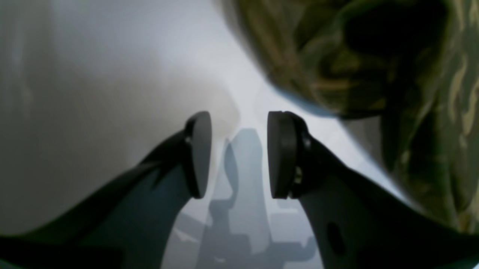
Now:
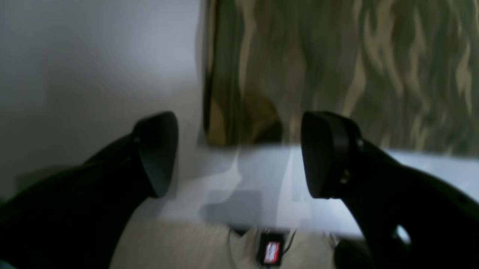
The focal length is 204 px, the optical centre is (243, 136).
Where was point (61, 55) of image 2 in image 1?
[35, 164]
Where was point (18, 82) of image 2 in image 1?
[9, 180]
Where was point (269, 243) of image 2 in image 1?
out of view
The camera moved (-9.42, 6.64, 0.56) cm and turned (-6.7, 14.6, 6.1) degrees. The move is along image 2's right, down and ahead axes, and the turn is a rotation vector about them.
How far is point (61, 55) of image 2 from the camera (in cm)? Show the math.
In image 1: (35, 164)
Lens distortion: too large to triangulate
Depth by eye ~ 10.4 cm
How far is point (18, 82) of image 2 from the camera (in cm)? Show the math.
In image 1: (9, 180)
Lens distortion: too large to triangulate
Depth by eye ~ 10.0 cm
